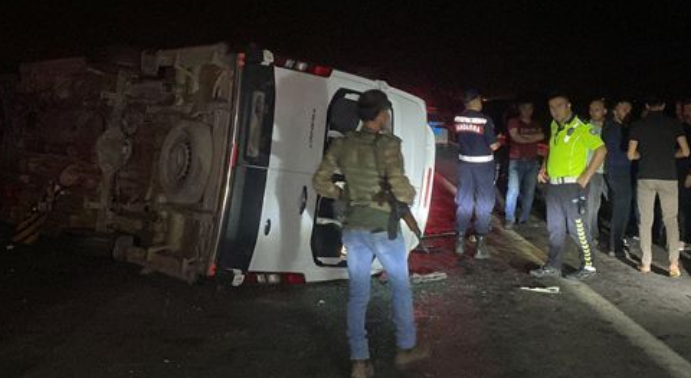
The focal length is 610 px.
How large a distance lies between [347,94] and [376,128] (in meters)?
1.40

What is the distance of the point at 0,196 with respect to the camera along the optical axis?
738 cm

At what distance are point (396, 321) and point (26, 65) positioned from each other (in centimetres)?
548

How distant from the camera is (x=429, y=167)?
6110 mm

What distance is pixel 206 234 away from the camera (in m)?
4.77

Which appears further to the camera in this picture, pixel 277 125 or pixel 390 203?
pixel 277 125

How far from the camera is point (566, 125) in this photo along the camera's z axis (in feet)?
19.5

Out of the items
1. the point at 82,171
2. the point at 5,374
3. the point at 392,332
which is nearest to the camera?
the point at 5,374

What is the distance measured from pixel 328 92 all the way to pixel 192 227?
5.10 feet

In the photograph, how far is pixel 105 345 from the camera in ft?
13.8

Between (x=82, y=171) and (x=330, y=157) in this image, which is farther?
(x=82, y=171)

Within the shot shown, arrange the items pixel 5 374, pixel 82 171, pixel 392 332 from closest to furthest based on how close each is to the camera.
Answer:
pixel 5 374, pixel 392 332, pixel 82 171

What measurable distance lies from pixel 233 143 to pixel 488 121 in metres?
3.26

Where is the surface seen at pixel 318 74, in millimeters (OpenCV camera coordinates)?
(-213, -929, 4939)

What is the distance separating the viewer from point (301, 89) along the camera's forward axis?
15.9ft

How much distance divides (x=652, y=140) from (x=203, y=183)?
4.49m

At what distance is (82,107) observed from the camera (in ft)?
20.9

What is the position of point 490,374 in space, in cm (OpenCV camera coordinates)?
(90, 116, 383)

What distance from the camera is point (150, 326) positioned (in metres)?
4.56

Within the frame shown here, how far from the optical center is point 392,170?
3.76 meters

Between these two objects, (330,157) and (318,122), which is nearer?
(330,157)

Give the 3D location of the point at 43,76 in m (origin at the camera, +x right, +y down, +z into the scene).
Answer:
(-3.31, -1.24, 6.86)

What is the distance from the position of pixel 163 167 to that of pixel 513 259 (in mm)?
3904
